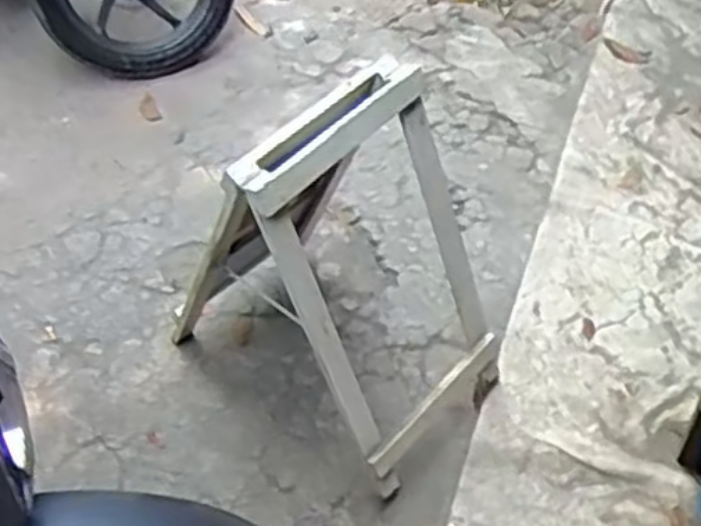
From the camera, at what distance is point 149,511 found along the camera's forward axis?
922 mm

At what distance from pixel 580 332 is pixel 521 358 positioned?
129mm

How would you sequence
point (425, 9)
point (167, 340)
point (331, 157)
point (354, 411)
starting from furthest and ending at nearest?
1. point (425, 9)
2. point (167, 340)
3. point (354, 411)
4. point (331, 157)

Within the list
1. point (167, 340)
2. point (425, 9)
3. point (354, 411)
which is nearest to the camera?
point (354, 411)

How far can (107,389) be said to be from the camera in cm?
162.3

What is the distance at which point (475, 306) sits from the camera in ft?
5.010

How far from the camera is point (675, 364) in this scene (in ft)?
5.443

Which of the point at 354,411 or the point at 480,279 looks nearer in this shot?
the point at 354,411

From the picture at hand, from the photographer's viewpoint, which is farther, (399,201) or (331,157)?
(399,201)

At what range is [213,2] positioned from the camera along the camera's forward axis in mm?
2078

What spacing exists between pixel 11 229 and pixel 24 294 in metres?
0.169

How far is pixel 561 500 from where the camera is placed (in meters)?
1.497

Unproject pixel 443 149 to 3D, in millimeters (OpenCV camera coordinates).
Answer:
(203, -249, 1987)

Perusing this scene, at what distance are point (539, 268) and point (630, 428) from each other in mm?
362

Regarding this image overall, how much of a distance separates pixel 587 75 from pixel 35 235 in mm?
1264

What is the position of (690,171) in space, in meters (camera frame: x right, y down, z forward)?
(0.721, -0.194, 1.927)

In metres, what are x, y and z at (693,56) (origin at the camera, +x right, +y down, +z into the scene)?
(0.823, -0.496, 2.186)

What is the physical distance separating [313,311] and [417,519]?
44.9cm

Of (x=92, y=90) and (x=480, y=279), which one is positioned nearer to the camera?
(x=480, y=279)

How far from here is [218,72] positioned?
6.951 ft

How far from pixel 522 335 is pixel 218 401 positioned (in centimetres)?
57.4

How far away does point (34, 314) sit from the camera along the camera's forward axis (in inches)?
66.65

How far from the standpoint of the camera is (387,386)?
1635 mm
